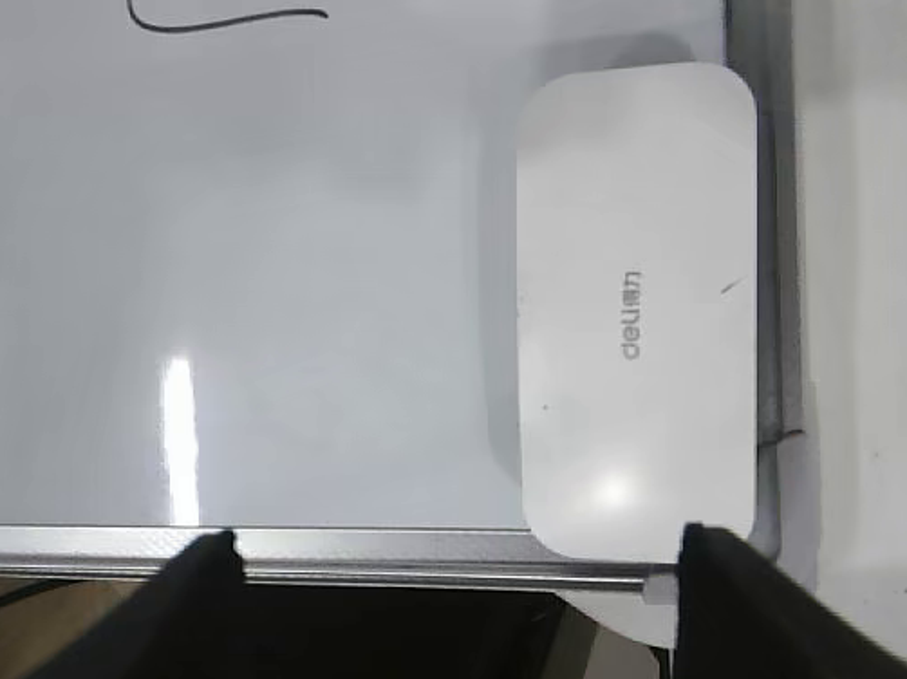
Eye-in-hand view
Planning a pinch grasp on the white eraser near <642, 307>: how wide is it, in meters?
0.060 meters
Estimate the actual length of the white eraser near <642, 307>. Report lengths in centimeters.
13.1 centimeters
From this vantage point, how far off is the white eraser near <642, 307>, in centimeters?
22.7 centimeters
